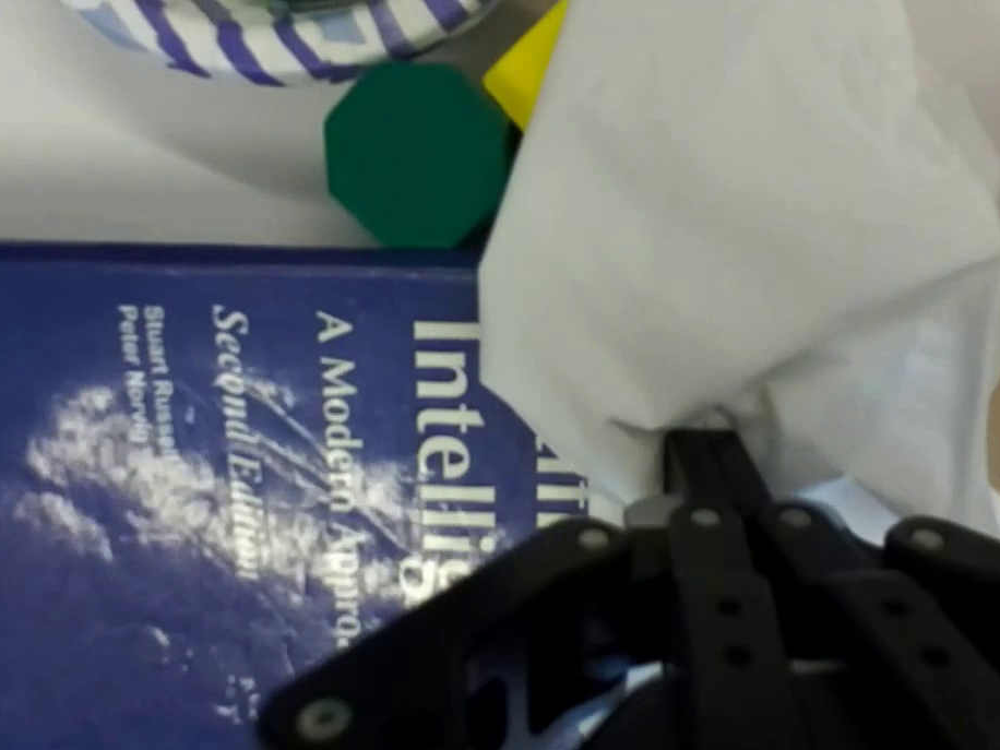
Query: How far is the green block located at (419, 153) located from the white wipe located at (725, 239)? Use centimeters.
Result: 6.4
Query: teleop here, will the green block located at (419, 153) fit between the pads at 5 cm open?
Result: Yes
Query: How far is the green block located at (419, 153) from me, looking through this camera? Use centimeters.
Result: 16.3
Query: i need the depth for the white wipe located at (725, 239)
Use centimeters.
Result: 14.8
